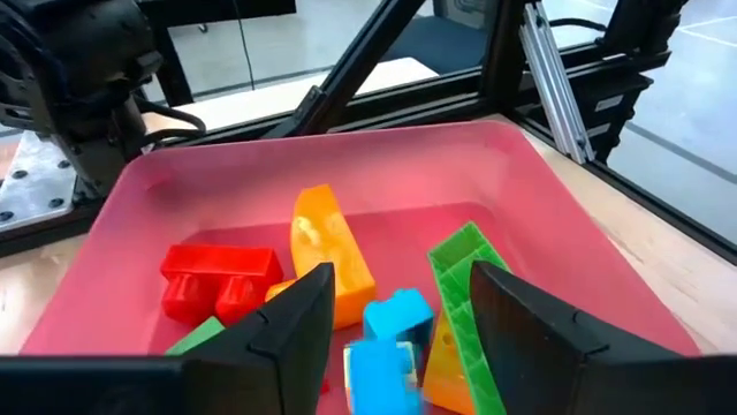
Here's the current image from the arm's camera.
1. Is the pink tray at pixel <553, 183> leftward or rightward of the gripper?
Pretty sure it's right.
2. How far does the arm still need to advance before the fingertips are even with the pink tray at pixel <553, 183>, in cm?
The pink tray at pixel <553, 183>: 10.8 centimetres.
